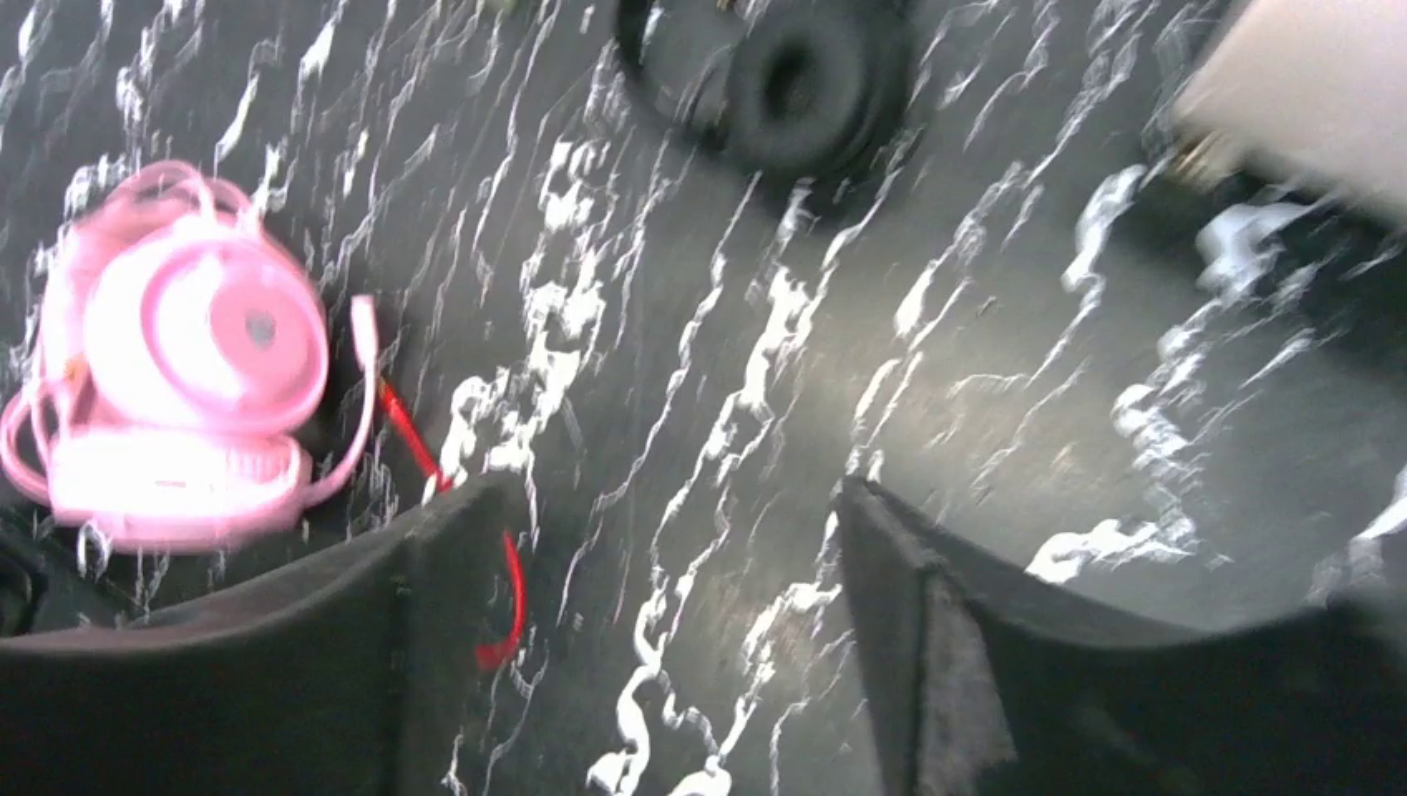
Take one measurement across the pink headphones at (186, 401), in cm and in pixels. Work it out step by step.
Physical size ≈ 16.4 cm
Endpoints: (122, 549), (263, 228)
Size in pixels = sqrt((263 - 122)^2 + (549 - 228)^2) = 351 px
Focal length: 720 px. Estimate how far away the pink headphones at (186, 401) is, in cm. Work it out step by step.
Distance = focal length * physical size / size in pixels = 720 * 16.4 / 351 = 33.6 cm
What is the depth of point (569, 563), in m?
0.356
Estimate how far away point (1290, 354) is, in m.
0.283
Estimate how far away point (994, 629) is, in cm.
7.3
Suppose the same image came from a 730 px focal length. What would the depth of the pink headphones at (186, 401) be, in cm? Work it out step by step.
Distance = focal length * physical size / size in pixels = 730 * 16.4 / 351 = 34.1 cm
